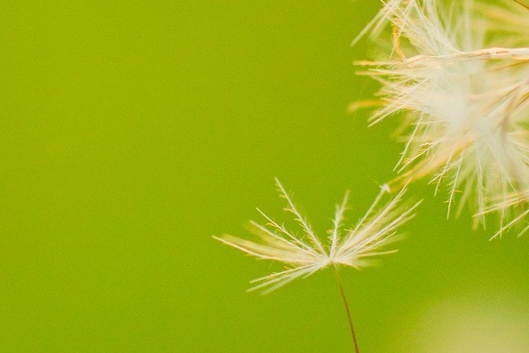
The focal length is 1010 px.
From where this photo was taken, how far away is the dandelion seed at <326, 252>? 7.6 cm.
